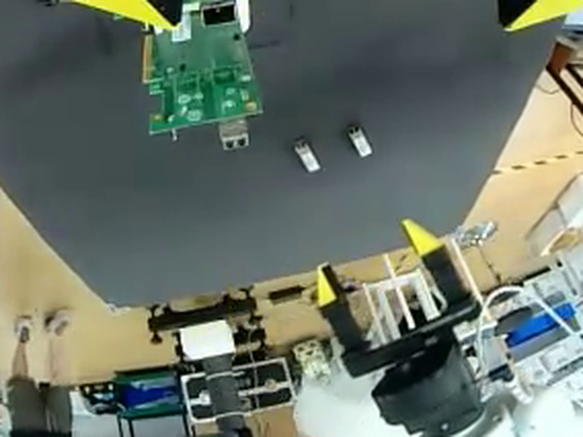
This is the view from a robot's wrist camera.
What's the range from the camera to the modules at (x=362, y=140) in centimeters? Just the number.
49.8
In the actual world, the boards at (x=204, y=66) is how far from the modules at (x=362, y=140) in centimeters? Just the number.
28.2
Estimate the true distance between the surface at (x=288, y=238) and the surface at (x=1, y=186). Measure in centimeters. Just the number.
42.1
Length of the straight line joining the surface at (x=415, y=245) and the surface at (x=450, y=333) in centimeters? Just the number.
8.7
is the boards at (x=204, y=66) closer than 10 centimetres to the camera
no
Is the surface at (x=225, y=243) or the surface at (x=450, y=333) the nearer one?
surface at (x=450, y=333)
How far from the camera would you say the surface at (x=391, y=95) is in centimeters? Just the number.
45.7
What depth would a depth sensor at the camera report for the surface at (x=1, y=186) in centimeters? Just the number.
42.1
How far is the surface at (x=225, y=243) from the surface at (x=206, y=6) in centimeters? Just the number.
48.9
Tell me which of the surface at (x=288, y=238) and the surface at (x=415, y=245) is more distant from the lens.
surface at (x=288, y=238)
